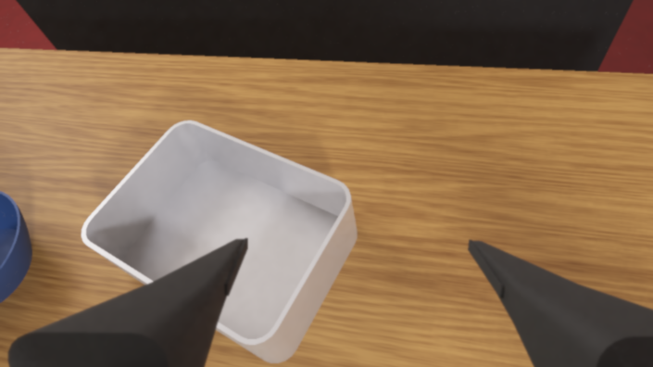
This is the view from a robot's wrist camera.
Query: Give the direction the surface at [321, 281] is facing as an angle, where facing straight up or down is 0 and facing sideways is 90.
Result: 90°
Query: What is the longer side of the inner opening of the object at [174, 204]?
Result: 179 mm
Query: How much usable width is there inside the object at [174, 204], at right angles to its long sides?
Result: 127 mm
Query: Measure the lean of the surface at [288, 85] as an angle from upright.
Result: 90°
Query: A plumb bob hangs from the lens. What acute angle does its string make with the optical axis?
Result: 32°
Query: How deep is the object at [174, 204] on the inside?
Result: 61 mm
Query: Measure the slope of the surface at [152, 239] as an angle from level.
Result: 0°
